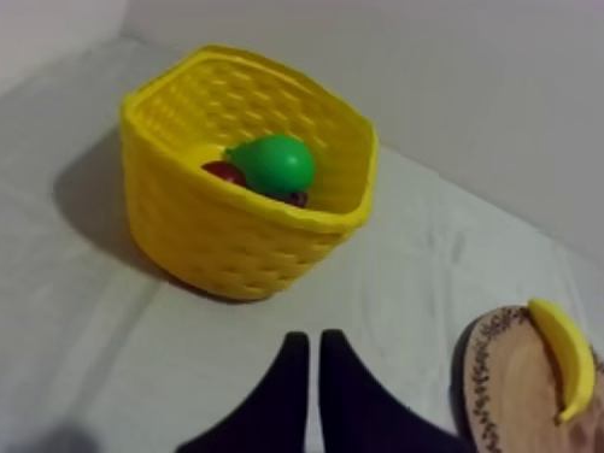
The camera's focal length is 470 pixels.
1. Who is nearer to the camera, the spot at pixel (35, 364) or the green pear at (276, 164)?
The spot at pixel (35, 364)
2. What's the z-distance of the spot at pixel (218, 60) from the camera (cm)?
Approximately 41.7 cm
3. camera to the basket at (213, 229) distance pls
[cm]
Approximately 28.8 cm
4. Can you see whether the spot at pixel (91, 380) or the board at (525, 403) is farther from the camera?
The board at (525, 403)
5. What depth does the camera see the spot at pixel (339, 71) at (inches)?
Approximately 24.3 in
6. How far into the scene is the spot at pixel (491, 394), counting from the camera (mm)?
Approximately 363 mm
